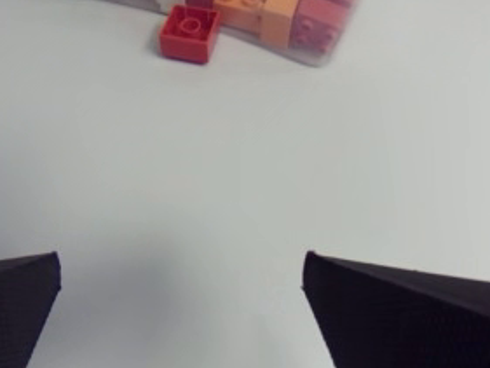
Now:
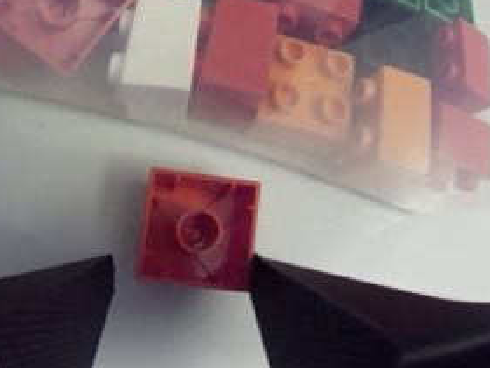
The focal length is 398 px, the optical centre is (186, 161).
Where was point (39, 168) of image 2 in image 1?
[117, 28]
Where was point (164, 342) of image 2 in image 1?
[158, 95]
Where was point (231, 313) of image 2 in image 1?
[195, 87]
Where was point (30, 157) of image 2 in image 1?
[114, 24]
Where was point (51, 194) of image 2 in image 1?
[120, 37]
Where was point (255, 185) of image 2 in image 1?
[208, 20]
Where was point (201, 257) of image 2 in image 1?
[180, 44]
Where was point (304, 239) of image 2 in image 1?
[239, 63]
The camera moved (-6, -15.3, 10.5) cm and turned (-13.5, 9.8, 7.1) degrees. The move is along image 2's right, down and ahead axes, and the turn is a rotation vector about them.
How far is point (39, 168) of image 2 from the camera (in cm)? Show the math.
Match in image 1: (117, 28)
Lens distortion: too large to triangulate
Depth by eye ≈ 13.3 cm
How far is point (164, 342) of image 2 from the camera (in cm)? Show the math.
Match in image 1: (158, 95)
Lens distortion: too large to triangulate
Depth by eye ≈ 12.2 cm
